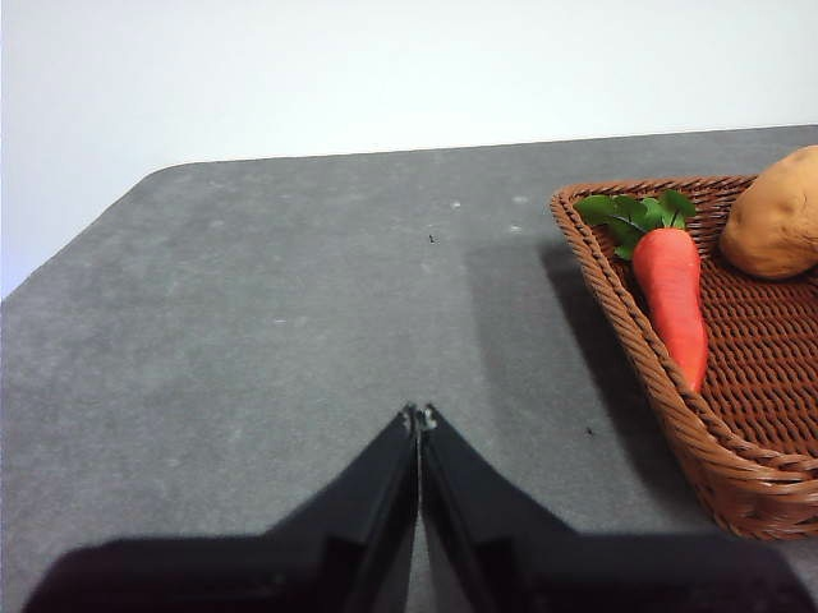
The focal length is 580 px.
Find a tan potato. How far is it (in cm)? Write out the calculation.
Location: (776, 215)
Opposite edges: (768, 167), (768, 279)
Span in pixels = 279 - 167 = 112 px
Physical span ≈ 7.2 cm
Depth = focal length * physical span / span in pixels = 580 * 7.2 / 112 = 37.3 cm
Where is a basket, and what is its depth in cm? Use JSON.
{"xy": [639, 332], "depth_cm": 26.3}
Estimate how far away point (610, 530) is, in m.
0.248
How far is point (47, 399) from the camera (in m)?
0.341
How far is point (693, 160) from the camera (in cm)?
64.5
